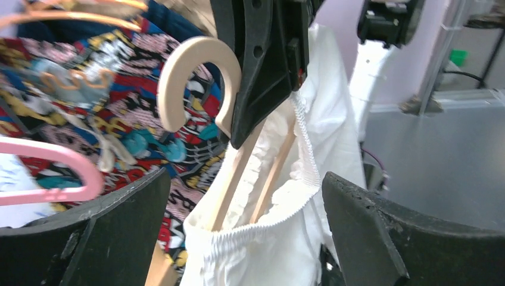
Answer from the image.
1. In the photo, does the comic-print garment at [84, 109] appear to the left of the hand?
yep
2. How far forward must the end effector still travel before its fingertips draw even with the comic-print garment? [m]
0.226
